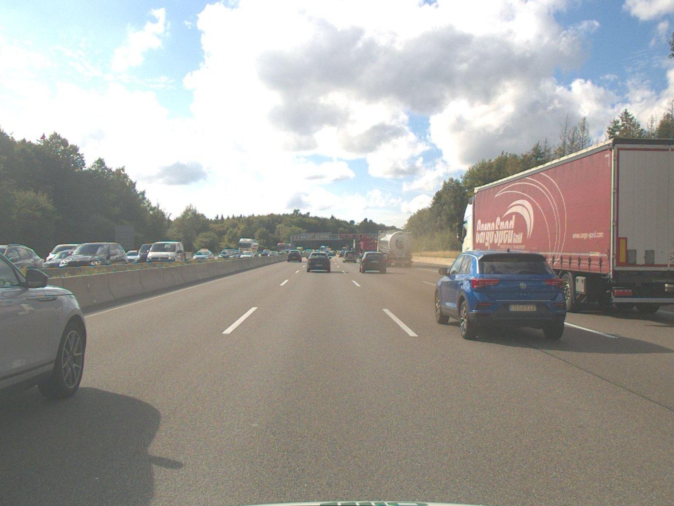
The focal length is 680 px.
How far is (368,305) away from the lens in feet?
63.4

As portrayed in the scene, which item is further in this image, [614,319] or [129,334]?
[614,319]

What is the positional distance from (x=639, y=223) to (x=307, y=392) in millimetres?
9458

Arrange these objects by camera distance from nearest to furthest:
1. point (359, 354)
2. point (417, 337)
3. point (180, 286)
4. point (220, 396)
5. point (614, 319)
1. point (220, 396)
2. point (359, 354)
3. point (417, 337)
4. point (614, 319)
5. point (180, 286)

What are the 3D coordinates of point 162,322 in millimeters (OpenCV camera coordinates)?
(-3648, 1392, 14261)

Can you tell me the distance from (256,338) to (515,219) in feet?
44.3

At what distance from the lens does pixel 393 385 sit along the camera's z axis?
7.82m

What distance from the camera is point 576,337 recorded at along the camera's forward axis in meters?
10.9

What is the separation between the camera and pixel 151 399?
698 centimetres

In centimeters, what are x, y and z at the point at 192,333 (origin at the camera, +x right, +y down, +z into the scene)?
(-265, 141, 1250)

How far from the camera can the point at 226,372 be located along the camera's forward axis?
337 inches

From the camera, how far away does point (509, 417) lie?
20.6 feet

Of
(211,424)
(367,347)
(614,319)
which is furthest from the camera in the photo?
(614,319)

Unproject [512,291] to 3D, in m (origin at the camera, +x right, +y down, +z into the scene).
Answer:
(2.67, 0.56, 10.32)

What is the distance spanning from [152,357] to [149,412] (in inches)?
135

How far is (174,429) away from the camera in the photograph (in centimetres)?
574

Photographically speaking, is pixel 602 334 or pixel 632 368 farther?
pixel 602 334

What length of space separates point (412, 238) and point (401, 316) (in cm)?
5125

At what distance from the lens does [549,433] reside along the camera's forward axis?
5.78m

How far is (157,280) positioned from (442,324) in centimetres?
1468

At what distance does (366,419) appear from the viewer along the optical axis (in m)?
6.24

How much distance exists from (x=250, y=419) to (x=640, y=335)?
30.0 feet

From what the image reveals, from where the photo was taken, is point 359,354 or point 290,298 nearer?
point 359,354
